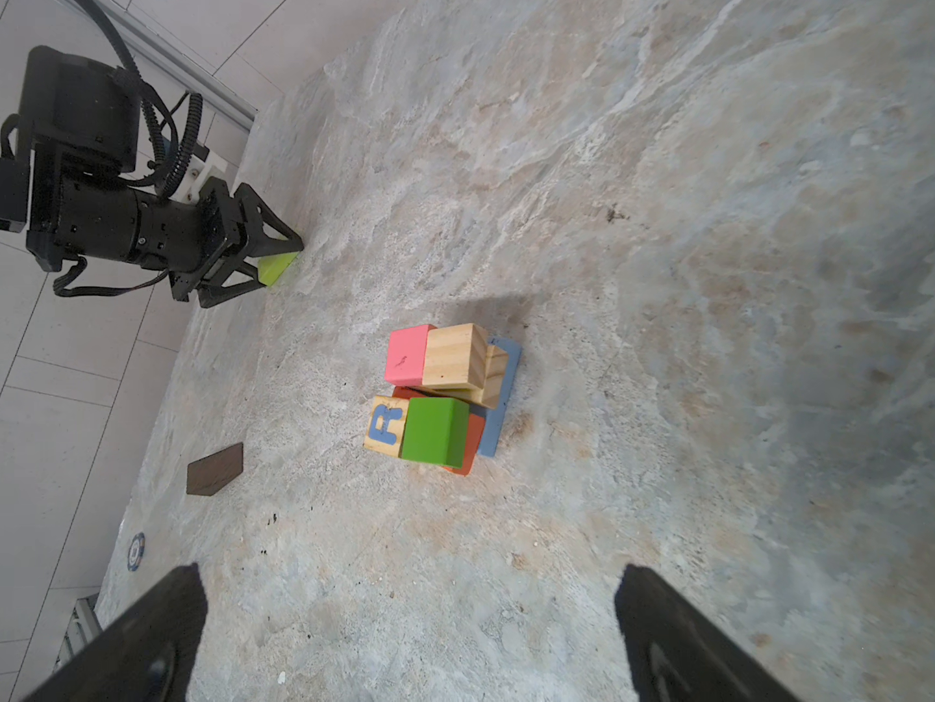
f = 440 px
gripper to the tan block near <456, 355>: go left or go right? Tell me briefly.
Right, judging by the image.
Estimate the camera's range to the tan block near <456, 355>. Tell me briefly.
Estimated at 0.222 metres.
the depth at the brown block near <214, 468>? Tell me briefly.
Somewhere near 0.441 metres.
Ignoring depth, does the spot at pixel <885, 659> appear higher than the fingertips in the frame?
No.
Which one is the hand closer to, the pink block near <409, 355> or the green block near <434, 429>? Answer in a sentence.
It's the green block that's closer.
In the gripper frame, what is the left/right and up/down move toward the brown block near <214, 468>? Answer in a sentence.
Shift 0.190 metres to the left and 0.216 metres down.
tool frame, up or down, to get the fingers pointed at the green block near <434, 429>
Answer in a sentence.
Move down.
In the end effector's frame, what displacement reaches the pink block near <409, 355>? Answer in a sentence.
In the end effector's own frame, reaching the pink block near <409, 355> takes a move of 0.004 metres to the right, 0.029 metres down and 0.155 metres forward.
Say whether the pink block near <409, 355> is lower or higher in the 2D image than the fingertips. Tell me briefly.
The pink block near <409, 355> is higher in the 2D image.
